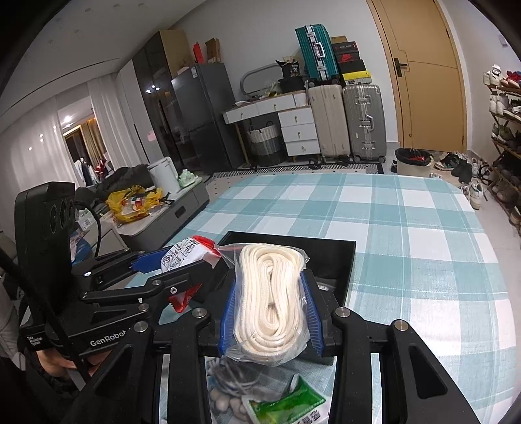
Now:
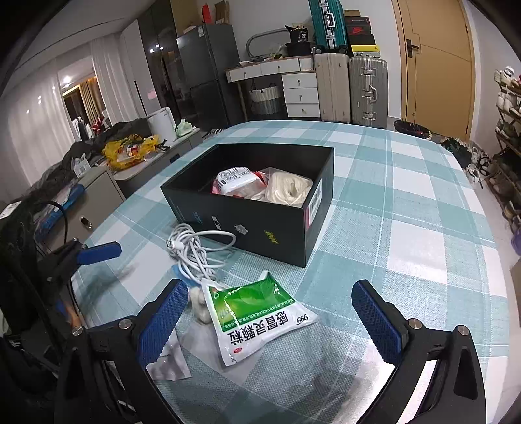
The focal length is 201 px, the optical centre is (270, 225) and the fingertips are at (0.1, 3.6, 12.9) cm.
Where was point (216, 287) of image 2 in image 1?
[255, 399]
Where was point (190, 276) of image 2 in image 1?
[229, 391]
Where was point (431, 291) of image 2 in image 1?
[446, 365]
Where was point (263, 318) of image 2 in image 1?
[300, 420]
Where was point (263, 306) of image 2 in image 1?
[299, 410]
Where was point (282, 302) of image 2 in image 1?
[315, 403]
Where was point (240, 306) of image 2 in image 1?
[280, 414]
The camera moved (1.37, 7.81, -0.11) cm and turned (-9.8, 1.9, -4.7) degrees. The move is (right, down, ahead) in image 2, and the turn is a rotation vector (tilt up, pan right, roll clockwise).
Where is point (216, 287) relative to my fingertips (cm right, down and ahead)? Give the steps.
Match in image 1: (255, 399)
Lens distortion: too large to triangulate
Depth by eye ≈ 14.6 cm
Right of the camera ≈ -4.2 cm
Down from the camera ≈ 4.7 cm
From the fingertips = (right, down, depth) - fingertips = (-4.2, 4.7, 14.6) - (0.1, 3.6, 12.9) = (-4.3, 1.1, 1.7) cm
Would the fingertips close on that exact spot? maybe
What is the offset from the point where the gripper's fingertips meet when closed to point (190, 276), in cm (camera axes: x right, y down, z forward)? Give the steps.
Match in image 1: (229, 391)
Lens distortion: too large to triangulate
Depth by eye ≈ 15.6 cm
Right of the camera ≈ -6.8 cm
Down from the camera ≈ 4.2 cm
From the fingertips = (right, down, depth) - fingertips = (-6.8, 4.2, 15.6) - (0.1, 3.6, 12.9) = (-6.9, 0.6, 2.7) cm
Would the fingertips close on that exact spot? no
